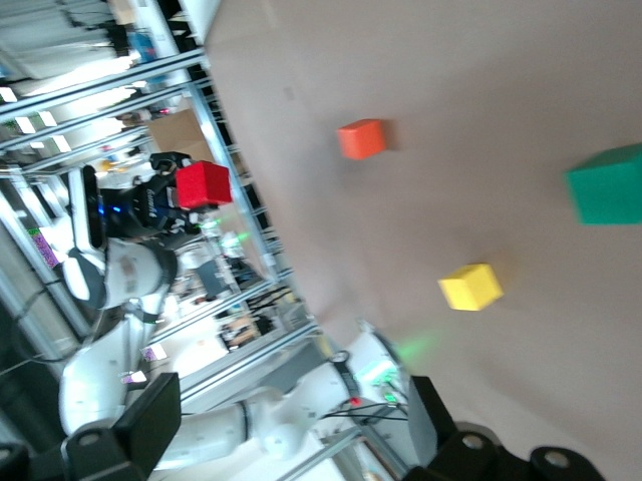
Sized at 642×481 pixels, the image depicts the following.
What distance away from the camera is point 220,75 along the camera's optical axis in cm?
131.6

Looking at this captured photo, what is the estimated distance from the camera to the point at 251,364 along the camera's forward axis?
1.651m

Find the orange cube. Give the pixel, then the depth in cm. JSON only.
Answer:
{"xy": [362, 137], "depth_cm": 60.8}

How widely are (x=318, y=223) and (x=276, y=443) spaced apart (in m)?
0.557

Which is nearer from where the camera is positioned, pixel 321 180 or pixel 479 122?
pixel 479 122

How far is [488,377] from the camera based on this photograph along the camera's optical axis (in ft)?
2.168

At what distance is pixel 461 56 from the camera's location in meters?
0.417

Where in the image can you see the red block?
(204,184)

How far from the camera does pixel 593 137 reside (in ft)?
1.098

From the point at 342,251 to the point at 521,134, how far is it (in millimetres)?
650

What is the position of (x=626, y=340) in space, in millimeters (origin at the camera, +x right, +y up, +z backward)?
(310, -101, -394)

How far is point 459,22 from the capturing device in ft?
1.311

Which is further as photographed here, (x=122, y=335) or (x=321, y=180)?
(x=321, y=180)

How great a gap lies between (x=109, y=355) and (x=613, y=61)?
2.342 feet

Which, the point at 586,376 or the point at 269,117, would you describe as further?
the point at 269,117

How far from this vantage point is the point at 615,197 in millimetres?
292

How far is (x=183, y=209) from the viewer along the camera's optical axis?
0.480 metres

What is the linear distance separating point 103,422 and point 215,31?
105.7 cm

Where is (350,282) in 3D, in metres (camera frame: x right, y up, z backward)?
(0.074, -0.110, -1.067)
